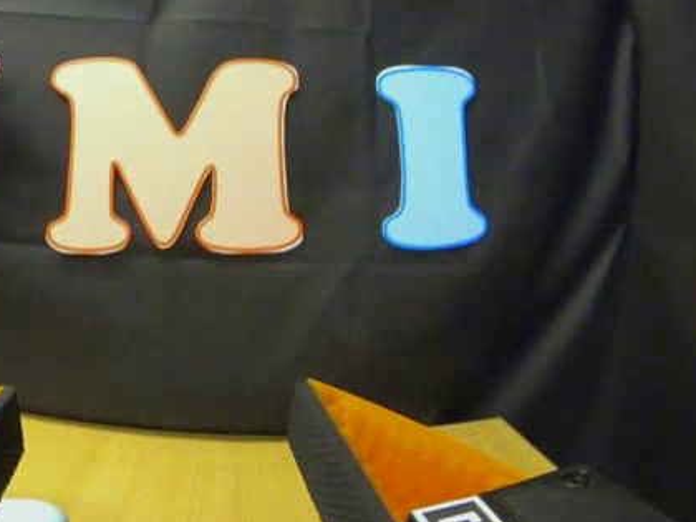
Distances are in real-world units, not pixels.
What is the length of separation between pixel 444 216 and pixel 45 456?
65.2 cm

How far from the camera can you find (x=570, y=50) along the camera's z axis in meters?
0.76

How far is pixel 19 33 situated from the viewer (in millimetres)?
551

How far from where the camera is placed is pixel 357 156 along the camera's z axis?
2.339ft

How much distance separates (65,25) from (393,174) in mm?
513

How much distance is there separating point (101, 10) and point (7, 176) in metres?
0.30

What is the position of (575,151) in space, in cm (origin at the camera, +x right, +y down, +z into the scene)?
(38.0, -17.2, 79.0)

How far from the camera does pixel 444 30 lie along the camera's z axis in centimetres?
73.4

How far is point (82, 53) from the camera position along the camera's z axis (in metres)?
0.58

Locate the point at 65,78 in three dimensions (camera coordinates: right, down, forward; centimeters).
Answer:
(-36.1, -26.9, 58.0)

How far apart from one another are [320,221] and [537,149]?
1.182ft

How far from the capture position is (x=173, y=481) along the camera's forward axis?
587mm

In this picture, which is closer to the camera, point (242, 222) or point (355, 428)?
point (355, 428)

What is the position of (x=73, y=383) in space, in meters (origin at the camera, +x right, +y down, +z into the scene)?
(-0.377, 0.218, 0.680)

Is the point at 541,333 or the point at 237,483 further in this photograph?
the point at 541,333

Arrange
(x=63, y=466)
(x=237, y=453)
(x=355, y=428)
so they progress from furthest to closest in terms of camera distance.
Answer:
1. (x=237, y=453)
2. (x=63, y=466)
3. (x=355, y=428)

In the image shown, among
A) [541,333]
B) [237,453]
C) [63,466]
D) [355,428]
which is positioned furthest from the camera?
[541,333]

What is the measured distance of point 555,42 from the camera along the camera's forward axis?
76.3cm

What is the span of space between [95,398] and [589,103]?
91.8cm

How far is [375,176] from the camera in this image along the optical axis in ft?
2.37

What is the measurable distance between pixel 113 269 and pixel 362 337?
0.36 metres

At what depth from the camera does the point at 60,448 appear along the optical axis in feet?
1.96

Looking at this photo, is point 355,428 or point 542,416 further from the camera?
point 542,416
